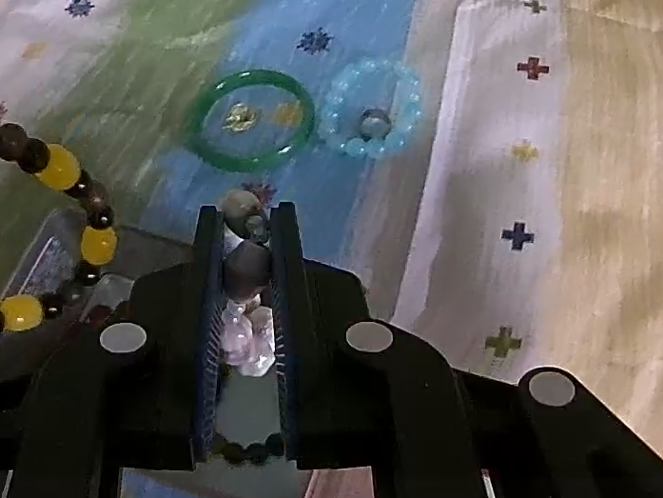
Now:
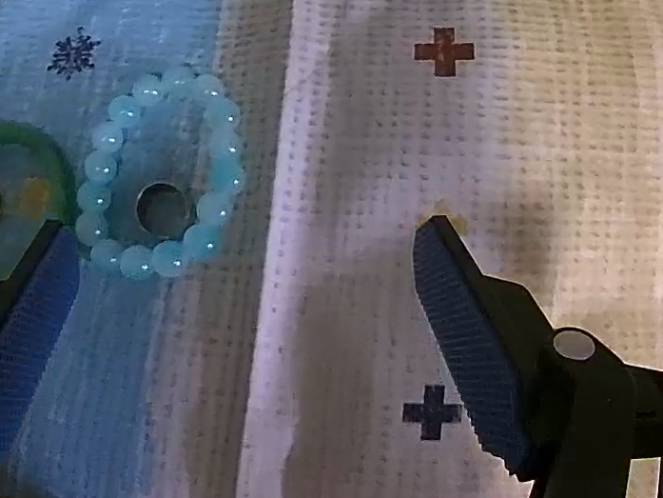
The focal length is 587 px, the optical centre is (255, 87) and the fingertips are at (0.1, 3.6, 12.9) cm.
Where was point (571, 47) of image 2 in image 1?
[602, 76]
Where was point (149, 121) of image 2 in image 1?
[365, 80]
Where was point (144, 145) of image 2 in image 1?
[361, 92]
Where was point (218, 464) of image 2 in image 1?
[391, 261]
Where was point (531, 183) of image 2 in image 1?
[574, 139]
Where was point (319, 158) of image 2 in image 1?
[462, 112]
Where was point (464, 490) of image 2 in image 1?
[535, 281]
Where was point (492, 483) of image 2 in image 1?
[550, 281]
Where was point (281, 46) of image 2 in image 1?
[444, 54]
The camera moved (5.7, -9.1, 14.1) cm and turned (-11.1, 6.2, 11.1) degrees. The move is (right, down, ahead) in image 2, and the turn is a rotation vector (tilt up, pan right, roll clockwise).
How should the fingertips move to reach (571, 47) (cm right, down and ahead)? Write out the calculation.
Match in image 1: (602, 76)
Lens distortion: too large to triangulate
Depth: about 18.4 cm
Right of the camera: about 11.1 cm
Down from the camera: about -1.4 cm
From the fingertips = (right, down, depth) - fingertips = (11.1, -1.4, 18.4) - (0.1, 3.6, 12.9) = (11.0, -5.0, 5.5) cm
Between the fingers? no
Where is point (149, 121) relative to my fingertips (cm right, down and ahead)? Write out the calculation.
Match in image 1: (365, 80)
Lens distortion: small
With the camera's turn undone = (365, 80) rotated by (11.1, -6.2, -11.1) degrees = (288, -49)
Parallax in y = -49 - 121 = -170 px
Pixels from centre = -49 - 87 = -136 px
Depth = (focal length * move down - pixels from centre * move ahead) / parallax = (587 * (-9.1) - (-136) * 14.1) / (-170) = (-5341.7 - (-1917.6)) / (-170) = -3424.1 / (-170) = 20.1 cm
Right of the camera = (x - centre x) * depth / focal length = (149 - 255) * 20.1 / 587 = -3.6 cm
Down from the camera = (y - centre y) * depth / focal length = (121 - 87) * 20.1 / 587 = 1.2 cm
From the fingertips = (right, down, depth) - fingertips = (-3.6, 1.2, 20.1) - (0.1, 3.6, 12.9) = (-3.7, -2.4, 7.2) cm
Between the fingers? no
